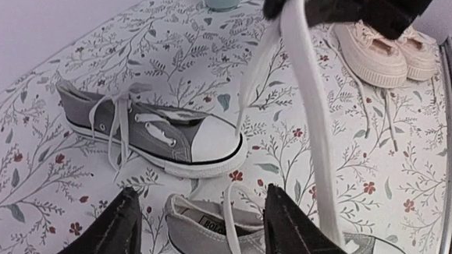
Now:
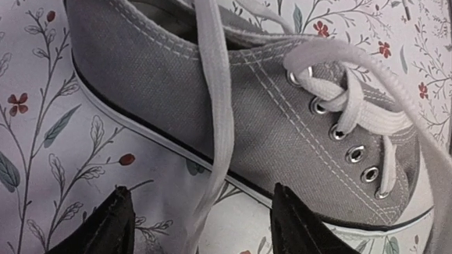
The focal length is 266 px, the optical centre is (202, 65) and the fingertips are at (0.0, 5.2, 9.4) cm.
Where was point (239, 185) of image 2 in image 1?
out of view
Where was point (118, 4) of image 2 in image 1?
[191, 223]
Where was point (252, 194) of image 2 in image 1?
out of view
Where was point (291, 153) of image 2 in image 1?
out of view
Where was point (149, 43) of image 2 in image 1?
[206, 237]
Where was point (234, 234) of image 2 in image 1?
out of view
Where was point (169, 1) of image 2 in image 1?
[213, 216]
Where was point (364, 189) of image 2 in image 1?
out of view
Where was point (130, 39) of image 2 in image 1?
[198, 236]
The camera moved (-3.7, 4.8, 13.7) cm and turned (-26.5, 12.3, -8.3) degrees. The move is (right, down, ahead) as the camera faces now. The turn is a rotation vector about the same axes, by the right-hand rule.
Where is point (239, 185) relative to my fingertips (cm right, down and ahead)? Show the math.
In image 1: out of view, so can't triangulate
Estimated depth ~ 12.1 cm
Right of the camera ~ 1.8 cm
Down from the camera ~ 5.9 cm
From the fingertips = (right, down, depth) - fingertips = (1.8, 5.9, 12.1) - (0.0, 5.2, 9.4) = (1.8, 0.7, 2.7) cm
Between the fingers? no
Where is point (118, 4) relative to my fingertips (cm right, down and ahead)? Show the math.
In image 1: (191, 223)
Lens distortion: too large to triangulate
Estimated depth ~ 8.5 cm
Right of the camera ~ -2.8 cm
Down from the camera ~ -2.1 cm
From the fingertips = (right, down, depth) - fingertips = (-2.8, -2.1, 8.5) - (0.0, 5.2, 9.4) = (-2.8, -7.3, -0.9) cm
Between the fingers? no
